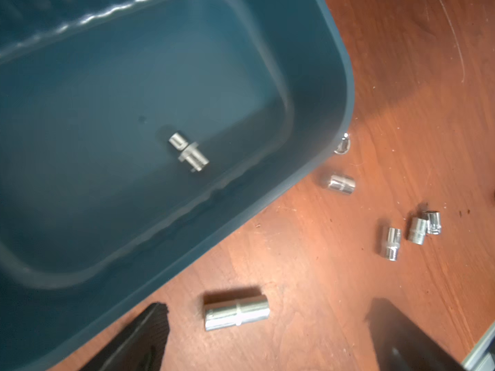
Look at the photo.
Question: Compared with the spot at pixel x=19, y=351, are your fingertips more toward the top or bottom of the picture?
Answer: The fingertips are nearer the top of the picture than the spot at pixel x=19, y=351.

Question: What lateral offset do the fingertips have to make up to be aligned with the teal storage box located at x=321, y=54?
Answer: That's 3.3 centimeters right.

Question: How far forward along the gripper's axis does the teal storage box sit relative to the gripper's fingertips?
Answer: 10.8 centimeters along the approach axis.

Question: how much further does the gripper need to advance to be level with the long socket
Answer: I'd say 4.7 centimeters.

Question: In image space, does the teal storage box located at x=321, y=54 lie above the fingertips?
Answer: Yes.

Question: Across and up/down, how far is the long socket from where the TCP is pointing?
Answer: Move the gripper 2.7 centimeters left and 7.4 centimeters down.

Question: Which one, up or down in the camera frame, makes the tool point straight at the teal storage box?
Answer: Go up to aim at the teal storage box.

